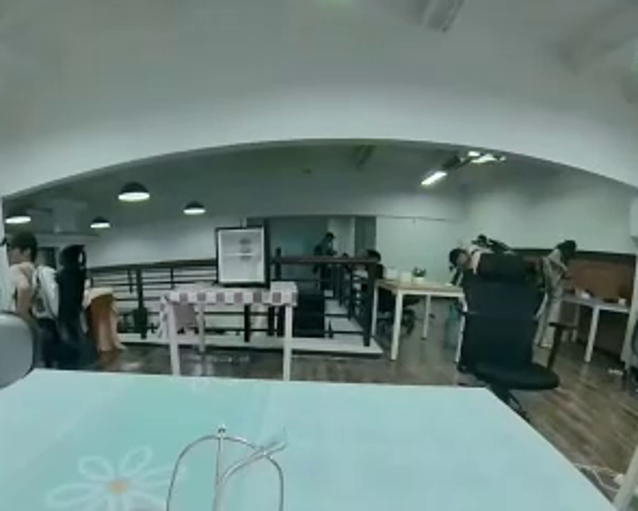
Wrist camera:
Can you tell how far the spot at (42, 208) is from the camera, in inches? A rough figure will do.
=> Roughly 177 inches from the viewpoint.
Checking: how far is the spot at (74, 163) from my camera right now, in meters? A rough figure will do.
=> 3.21 meters from the camera.
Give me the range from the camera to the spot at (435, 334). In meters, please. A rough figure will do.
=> 4.57 meters.
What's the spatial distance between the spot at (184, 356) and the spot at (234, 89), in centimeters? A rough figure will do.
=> Straight line: 271 centimeters.
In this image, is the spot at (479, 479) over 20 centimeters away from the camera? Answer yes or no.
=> yes
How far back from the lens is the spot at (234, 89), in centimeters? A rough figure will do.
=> Approximately 326 centimeters.
